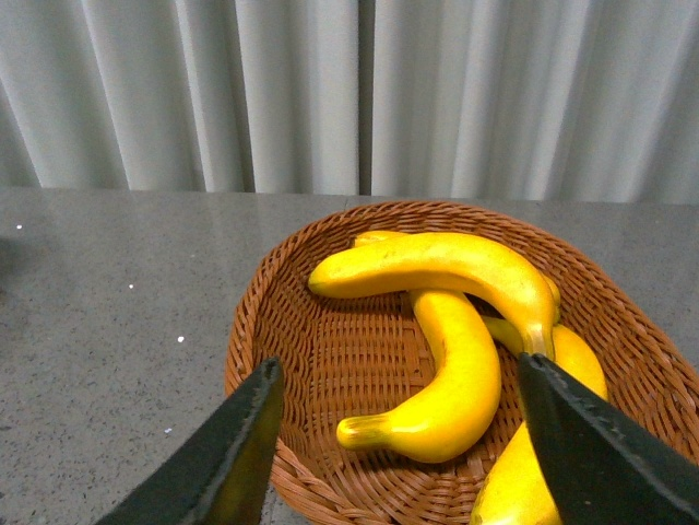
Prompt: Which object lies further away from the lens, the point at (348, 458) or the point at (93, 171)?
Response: My answer is the point at (93, 171).

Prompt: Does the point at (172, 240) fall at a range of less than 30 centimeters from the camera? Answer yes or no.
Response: No.

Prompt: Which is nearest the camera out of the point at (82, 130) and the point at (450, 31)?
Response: The point at (450, 31) is in front.

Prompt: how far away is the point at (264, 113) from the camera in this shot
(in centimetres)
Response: Looks like 60.8 centimeters.

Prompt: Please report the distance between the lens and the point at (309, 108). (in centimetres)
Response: 61.9 centimeters from the camera.

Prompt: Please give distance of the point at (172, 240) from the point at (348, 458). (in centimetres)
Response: roughly 36.7 centimeters

